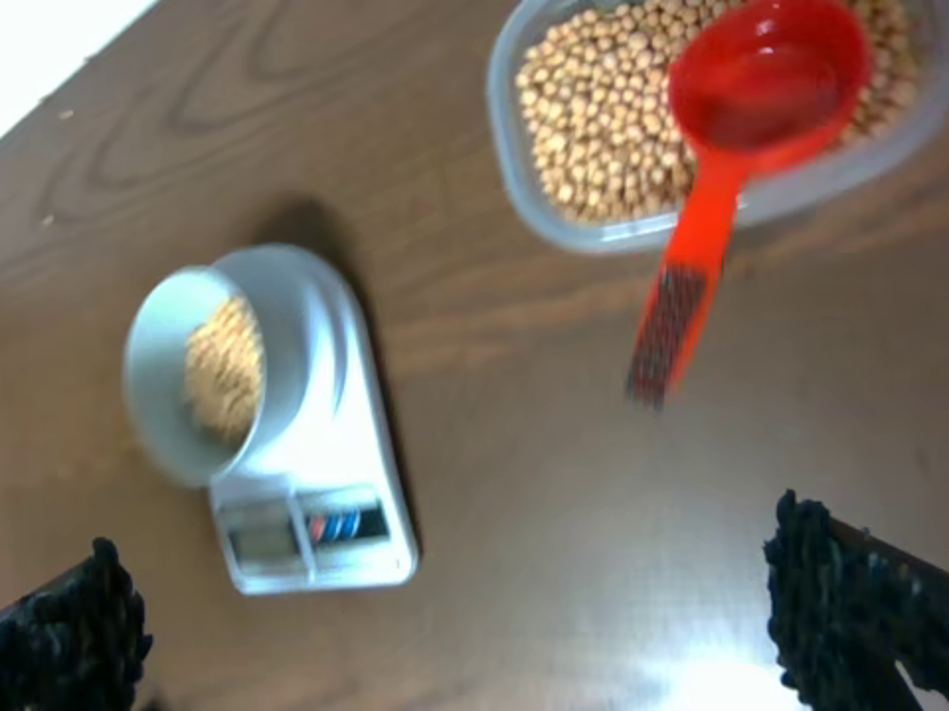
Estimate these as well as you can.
- How far should I advance the hand so its fingertips are level with the scoop at pixel x=768, y=76?
- Something like 0.196 m.
- what's the in-plane offset to the scoop at pixel x=768, y=76 from the tool tip's line
- The move is 0.128 m to the right and 0.066 m up.
